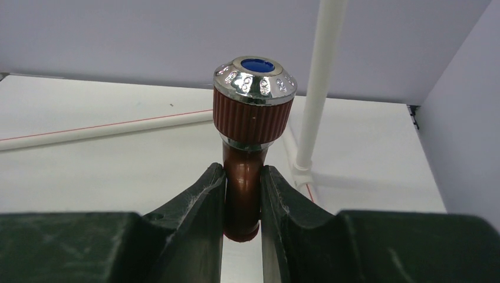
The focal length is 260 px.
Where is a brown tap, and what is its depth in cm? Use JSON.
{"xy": [254, 85], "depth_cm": 10.3}
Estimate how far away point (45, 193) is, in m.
0.48
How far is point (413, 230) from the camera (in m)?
0.03
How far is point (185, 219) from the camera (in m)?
0.07
